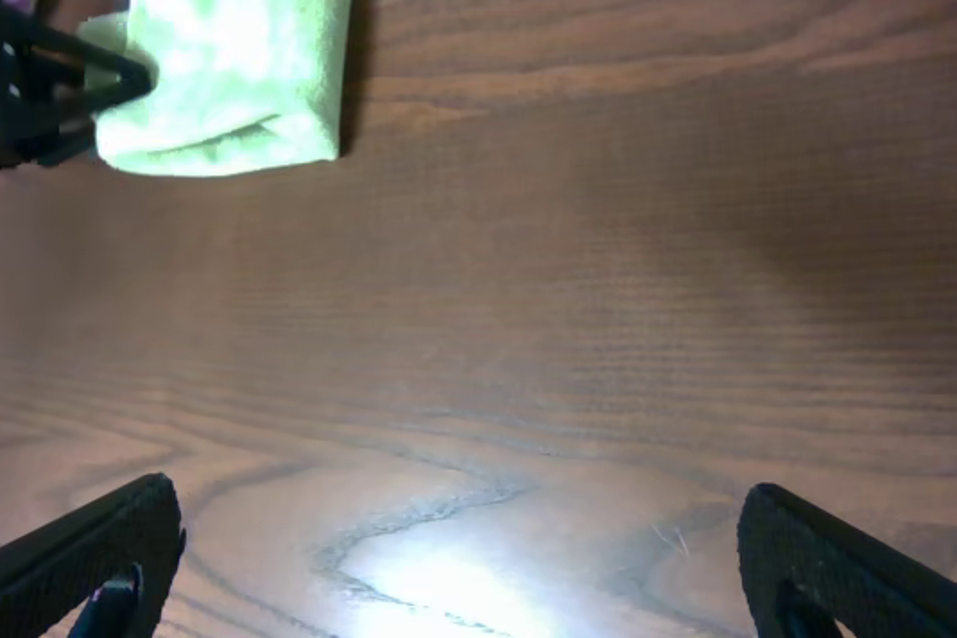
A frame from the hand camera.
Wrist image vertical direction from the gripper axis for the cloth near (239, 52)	Up
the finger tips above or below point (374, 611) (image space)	Above
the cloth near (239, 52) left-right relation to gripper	Left
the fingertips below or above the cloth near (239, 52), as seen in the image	Below
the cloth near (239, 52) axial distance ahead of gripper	271mm
